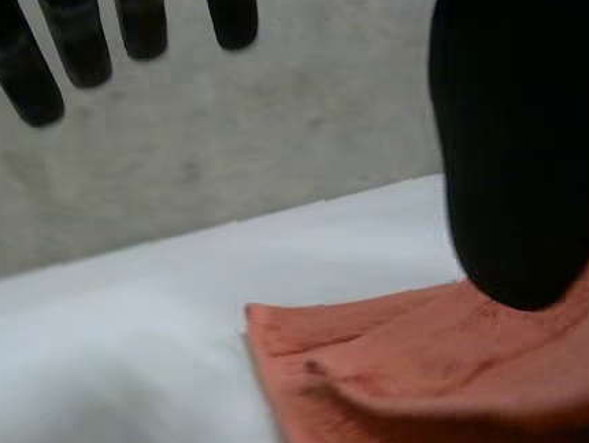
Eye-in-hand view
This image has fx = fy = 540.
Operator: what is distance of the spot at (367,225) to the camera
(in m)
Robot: Depth: 0.508 m.
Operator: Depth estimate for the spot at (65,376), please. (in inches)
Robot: It's about 9.3 in away.
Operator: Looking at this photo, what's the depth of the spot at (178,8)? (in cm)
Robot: It's roughly 60.8 cm from the lens.
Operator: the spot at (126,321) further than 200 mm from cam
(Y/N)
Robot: Y
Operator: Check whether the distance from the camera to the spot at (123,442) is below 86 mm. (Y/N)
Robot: N
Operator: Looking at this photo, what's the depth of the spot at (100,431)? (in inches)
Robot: 7.3 in.
